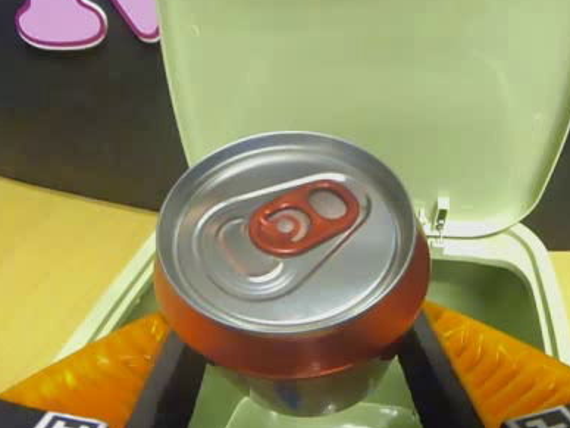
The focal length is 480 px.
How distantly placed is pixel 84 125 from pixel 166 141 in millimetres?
118

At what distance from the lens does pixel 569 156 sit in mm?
412

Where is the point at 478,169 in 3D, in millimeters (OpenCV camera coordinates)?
(103, -23, 238)

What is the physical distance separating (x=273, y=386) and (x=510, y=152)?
18.2 cm

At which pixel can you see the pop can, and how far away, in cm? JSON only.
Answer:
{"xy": [290, 255], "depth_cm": 9.7}

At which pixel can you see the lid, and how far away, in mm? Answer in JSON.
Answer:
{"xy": [378, 37], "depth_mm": 187}

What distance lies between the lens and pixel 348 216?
9.9cm

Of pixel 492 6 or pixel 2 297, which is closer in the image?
pixel 492 6

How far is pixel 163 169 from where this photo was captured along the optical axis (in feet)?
1.933

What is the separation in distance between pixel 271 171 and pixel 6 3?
0.487 meters

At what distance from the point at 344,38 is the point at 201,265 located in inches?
5.60

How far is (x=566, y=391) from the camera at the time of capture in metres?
0.090

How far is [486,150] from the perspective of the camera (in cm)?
22.6

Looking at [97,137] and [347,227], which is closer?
[347,227]

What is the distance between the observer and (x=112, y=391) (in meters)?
0.102

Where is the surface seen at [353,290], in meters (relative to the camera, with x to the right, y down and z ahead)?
(0.014, 0.018, 0.095)

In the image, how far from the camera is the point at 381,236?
0.323 ft

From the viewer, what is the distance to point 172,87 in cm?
22.9

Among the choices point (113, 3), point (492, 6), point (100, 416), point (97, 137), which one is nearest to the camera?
point (100, 416)
